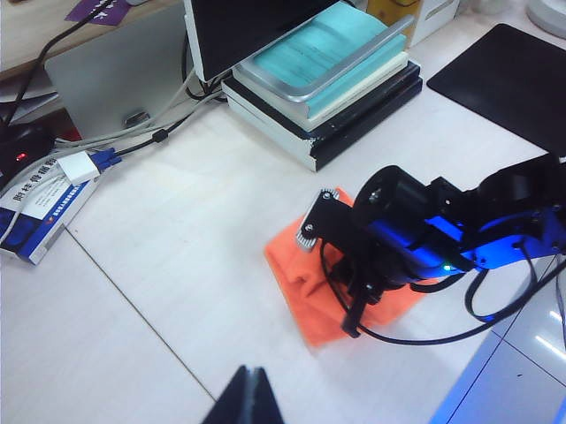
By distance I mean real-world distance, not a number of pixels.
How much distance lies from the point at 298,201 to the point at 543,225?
0.357 meters

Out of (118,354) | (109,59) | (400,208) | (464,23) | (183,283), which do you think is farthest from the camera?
(464,23)

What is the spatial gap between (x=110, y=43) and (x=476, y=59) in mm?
682

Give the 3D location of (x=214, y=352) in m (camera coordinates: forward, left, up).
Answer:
(0.466, 0.088, -0.161)

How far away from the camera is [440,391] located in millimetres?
450

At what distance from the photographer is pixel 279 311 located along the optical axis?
0.497 m

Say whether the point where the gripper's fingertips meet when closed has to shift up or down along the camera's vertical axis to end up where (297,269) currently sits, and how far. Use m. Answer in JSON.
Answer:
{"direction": "down", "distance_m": 0.032}

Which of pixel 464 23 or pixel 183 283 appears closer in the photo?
pixel 183 283

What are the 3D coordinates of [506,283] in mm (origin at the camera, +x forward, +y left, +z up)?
(532, -284, -92)

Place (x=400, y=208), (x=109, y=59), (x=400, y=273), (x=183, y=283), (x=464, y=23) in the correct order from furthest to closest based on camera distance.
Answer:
1. (x=464, y=23)
2. (x=109, y=59)
3. (x=183, y=283)
4. (x=400, y=273)
5. (x=400, y=208)

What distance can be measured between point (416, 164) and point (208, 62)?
367 mm

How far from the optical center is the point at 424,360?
0.470 m

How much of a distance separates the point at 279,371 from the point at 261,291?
3.96 inches

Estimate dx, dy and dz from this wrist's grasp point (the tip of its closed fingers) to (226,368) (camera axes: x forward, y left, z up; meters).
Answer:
(0.361, 0.063, -0.139)

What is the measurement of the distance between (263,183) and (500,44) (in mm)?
621

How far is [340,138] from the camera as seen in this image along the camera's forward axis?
0.634 meters

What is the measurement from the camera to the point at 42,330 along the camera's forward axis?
1.555ft

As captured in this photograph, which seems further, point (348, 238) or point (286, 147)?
point (286, 147)

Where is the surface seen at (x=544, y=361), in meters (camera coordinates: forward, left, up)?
(1.252, -0.789, -0.463)

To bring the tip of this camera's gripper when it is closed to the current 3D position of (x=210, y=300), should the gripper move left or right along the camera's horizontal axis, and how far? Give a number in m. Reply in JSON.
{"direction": "left", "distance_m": 0.090}

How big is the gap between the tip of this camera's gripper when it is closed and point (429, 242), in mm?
271

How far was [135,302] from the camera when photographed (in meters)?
0.498

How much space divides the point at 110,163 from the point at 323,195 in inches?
13.60

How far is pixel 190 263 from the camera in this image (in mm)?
531

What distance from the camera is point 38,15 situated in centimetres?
61.9

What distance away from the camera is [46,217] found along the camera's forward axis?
538 millimetres

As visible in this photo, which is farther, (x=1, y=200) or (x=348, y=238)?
(x=1, y=200)
